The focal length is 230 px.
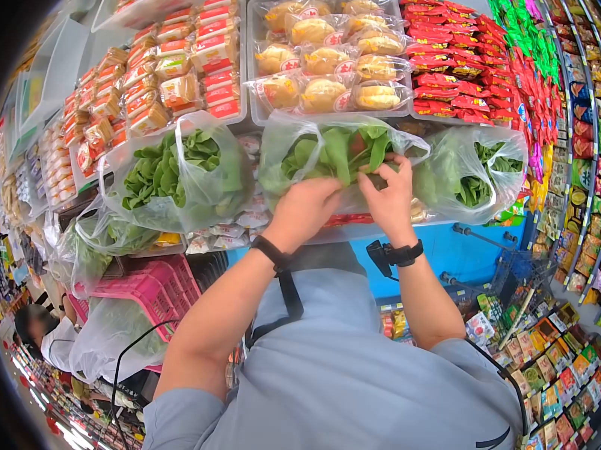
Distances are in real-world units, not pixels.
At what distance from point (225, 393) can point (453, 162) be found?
0.541 m

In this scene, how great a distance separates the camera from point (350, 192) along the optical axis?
1.373 ft

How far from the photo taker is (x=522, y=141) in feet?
0.947

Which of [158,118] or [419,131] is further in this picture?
[419,131]

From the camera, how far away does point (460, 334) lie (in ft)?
1.049

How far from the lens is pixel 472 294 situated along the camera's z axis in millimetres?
1568

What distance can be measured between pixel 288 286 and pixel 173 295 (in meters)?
0.489

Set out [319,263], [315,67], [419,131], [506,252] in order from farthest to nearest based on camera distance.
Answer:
[506,252], [319,263], [419,131], [315,67]

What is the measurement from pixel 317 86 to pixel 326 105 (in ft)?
0.160

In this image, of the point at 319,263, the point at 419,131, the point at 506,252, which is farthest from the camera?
the point at 506,252

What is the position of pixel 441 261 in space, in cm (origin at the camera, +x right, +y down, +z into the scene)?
(115.7, 30.4, 164.4)

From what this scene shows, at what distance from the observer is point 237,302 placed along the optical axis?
0.328m

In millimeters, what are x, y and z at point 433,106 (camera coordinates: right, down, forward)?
(235, -219, 328)

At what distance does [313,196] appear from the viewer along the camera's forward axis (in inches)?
14.27

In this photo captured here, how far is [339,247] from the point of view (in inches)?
24.57

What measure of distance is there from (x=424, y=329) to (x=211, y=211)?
449 millimetres

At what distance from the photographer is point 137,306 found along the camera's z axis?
648 millimetres

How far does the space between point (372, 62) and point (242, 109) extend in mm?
245

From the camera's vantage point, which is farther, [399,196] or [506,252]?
[506,252]

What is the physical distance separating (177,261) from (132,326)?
31.2cm

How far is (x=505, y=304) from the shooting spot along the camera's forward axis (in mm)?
1095

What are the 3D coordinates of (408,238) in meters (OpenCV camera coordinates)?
(0.184, 0.022, 0.364)
